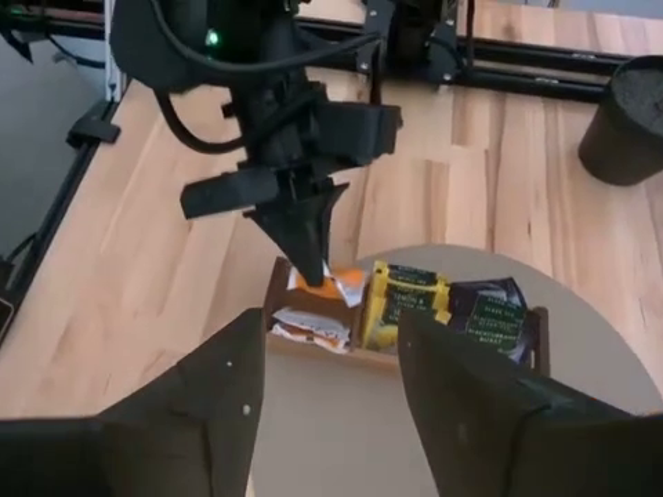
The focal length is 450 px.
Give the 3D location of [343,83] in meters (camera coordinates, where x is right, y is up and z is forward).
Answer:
(0.014, 0.220, 0.600)

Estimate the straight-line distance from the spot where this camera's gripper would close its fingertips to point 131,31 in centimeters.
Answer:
21.4

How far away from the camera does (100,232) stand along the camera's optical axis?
47.9 centimetres

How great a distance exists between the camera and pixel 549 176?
21.62 inches

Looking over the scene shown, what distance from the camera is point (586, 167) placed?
0.56m

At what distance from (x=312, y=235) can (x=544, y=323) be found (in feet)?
0.72

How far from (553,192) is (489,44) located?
22.9 centimetres

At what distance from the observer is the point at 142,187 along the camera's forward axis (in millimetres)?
510

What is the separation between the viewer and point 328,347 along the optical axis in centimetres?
37.1

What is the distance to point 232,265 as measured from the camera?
47.2 cm

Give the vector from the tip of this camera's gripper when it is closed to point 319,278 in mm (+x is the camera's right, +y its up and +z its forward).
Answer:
(-11, -3, 232)

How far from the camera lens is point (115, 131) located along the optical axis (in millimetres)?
537

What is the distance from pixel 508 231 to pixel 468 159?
10.3 centimetres

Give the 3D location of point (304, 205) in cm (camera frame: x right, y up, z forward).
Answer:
(-1.9, 3.0, 30.7)

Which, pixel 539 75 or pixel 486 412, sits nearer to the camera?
pixel 486 412

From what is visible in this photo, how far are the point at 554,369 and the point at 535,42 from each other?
1.522 ft

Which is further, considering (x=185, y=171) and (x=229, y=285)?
(x=185, y=171)

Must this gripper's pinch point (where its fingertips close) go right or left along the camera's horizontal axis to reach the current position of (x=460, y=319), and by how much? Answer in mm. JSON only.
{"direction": "right", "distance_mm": 110}

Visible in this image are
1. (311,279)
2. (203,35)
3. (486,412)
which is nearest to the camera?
(486,412)

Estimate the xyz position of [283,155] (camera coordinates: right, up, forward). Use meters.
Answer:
(-0.033, 0.063, 0.300)

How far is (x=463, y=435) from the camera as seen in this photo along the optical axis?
78mm

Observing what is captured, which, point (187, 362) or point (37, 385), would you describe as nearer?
point (187, 362)

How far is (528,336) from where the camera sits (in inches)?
15.53

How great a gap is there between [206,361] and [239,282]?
0.40 m

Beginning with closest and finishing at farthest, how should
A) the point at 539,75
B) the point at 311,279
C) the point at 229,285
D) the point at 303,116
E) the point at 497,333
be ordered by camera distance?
the point at 303,116 < the point at 311,279 < the point at 497,333 < the point at 229,285 < the point at 539,75

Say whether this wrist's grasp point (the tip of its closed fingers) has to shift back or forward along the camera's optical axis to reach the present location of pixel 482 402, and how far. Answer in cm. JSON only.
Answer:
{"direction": "back", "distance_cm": 3.8}

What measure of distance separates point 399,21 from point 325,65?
0.359ft
